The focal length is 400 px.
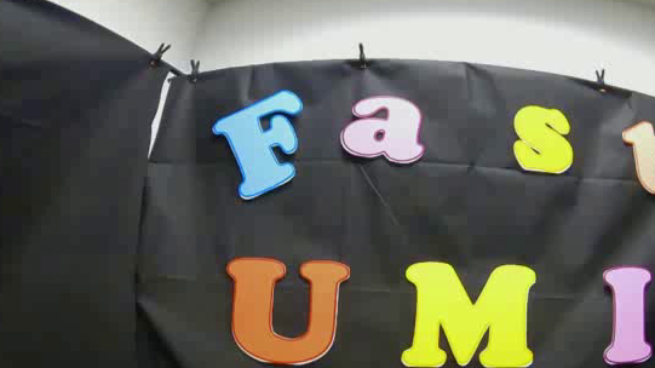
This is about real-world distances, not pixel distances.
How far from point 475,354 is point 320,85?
3.027ft

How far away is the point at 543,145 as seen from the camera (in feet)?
3.155

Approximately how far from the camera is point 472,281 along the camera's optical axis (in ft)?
2.768

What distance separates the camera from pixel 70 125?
803mm

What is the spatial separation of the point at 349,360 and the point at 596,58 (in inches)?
61.88

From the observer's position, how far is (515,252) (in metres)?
0.857

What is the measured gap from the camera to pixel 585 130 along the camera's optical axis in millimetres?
964

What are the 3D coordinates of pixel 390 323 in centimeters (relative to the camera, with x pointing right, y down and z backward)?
(14.6, 36.2, -82.5)

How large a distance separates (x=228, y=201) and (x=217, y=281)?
0.237m

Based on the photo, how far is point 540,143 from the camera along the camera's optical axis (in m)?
0.966

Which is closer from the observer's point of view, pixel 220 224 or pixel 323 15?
pixel 220 224

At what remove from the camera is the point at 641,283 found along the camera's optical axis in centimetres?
72.2

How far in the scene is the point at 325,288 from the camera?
2.892ft

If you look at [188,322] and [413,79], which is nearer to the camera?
[188,322]

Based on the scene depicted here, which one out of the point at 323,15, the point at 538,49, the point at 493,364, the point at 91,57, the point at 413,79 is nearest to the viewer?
the point at 493,364

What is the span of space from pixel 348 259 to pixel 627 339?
758 millimetres

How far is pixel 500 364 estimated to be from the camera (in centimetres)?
73.7

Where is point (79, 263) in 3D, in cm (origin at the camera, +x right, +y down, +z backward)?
(-59.6, 17.0, -77.3)

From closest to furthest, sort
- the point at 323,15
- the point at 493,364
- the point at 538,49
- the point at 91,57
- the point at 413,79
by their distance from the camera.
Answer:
the point at 493,364
the point at 91,57
the point at 413,79
the point at 538,49
the point at 323,15

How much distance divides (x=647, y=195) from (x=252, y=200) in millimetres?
1092

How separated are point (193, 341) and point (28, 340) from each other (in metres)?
0.423

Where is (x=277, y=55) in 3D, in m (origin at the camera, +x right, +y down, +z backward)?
(-0.242, -0.736, -1.810)
